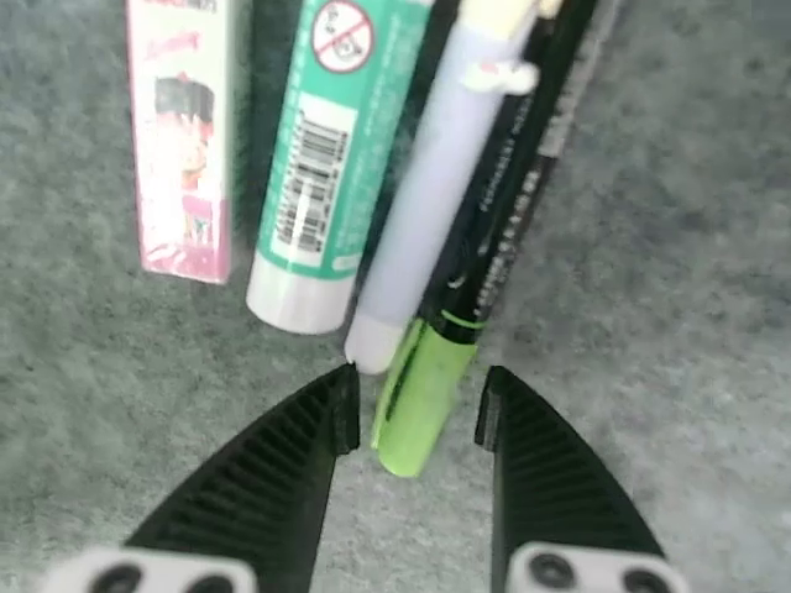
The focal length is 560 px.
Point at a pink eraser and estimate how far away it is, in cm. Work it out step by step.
Pixel: (184, 136)
Opposite edges: (132, 142), (230, 142)
Size in pixels = 230 - 132 = 98 px
True size ≈ 1.7 cm
Depth = focal length · true size / size in pixels = 560 · 1.7 / 98 = 9.7 cm
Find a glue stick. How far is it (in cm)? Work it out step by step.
Pixel: (328, 162)
Opposite edges: (276, 142), (384, 172)
Size in pixels = √((384 - 276)² + (172 - 142)²) = 112 px
True size ≈ 2.0 cm
Depth = focal length · true size / size in pixels = 560 · 2.0 / 112 = 10.0 cm
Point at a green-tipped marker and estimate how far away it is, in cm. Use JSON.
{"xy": [476, 284], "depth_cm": 11.7}
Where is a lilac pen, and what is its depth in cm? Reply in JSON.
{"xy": [433, 184], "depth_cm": 10.6}
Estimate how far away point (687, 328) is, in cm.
12.4
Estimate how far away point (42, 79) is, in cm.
11.1
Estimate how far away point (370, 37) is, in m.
0.089
